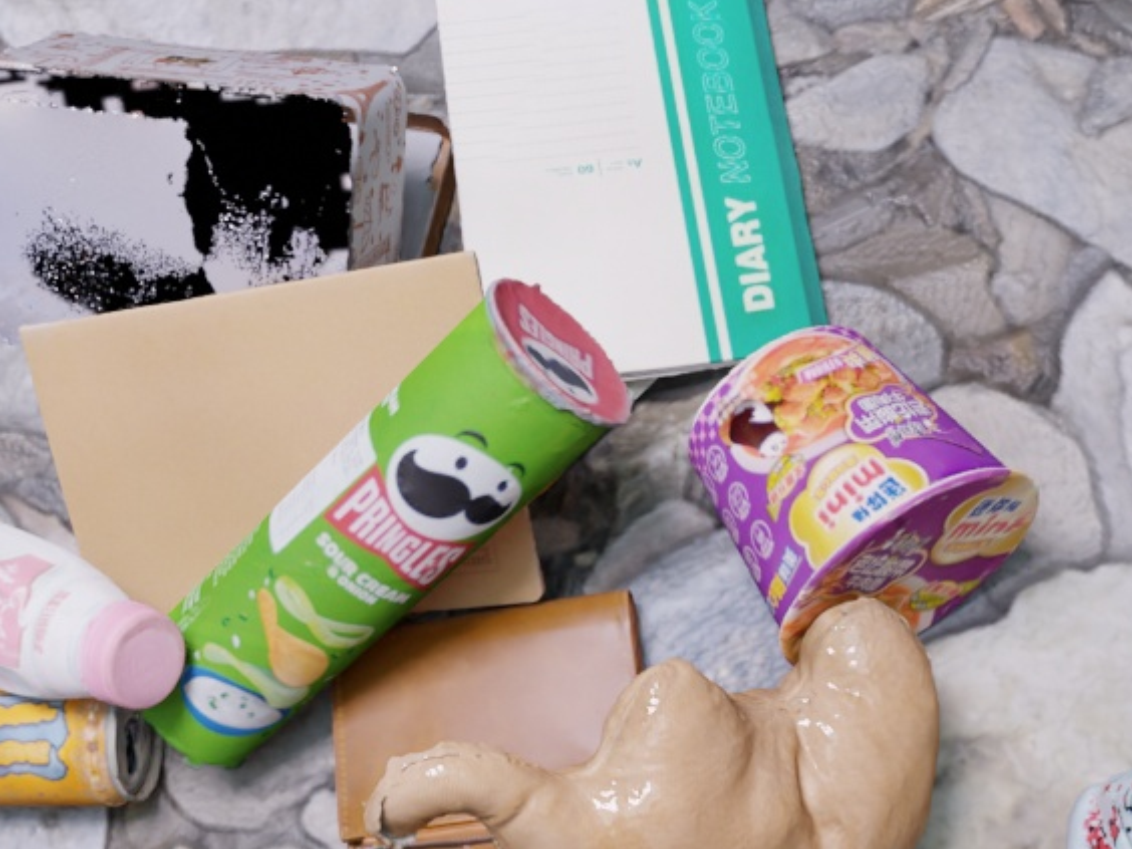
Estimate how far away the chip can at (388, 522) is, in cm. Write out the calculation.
Opposite edges: (167, 743), (584, 326)
True size parallel to the image plane ≈ 23.3 cm
Size in the image = √((584 - 167)² + (743 - 326)²) = 590 px
Focal length ≈ 1840 px
Depth = focal length × true size / size in the image = 1840 × 23.3 / 590 = 72.7 cm
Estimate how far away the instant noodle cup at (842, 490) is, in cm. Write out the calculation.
Opposite edges: (787, 333), (931, 627)
True size parallel to the image plane ≈ 12.7 cm
Size in the image = √((931 - 787)² + (627 - 333)²) = 327 px
Depth = focal length × true size / size in the image = 1840 × 12.7 / 327 = 71.5 cm
